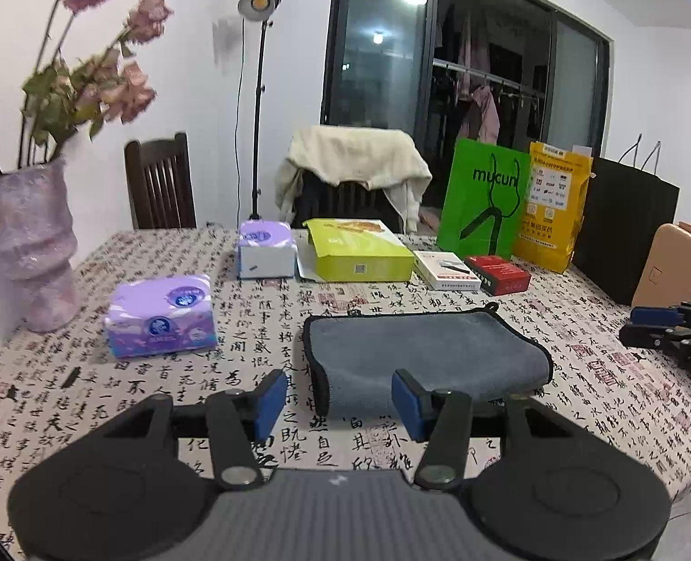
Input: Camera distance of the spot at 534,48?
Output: I'd estimate 2.67 m.
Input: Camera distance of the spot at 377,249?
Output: I'd estimate 0.60 m.
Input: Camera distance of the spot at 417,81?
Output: I'd estimate 1.92 m.
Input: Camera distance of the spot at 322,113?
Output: I'd estimate 1.91 m.
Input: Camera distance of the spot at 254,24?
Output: I'd estimate 1.40 m.
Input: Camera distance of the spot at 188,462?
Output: I'd estimate 0.25 m.
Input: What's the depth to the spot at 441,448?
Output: Estimated at 0.07 m.
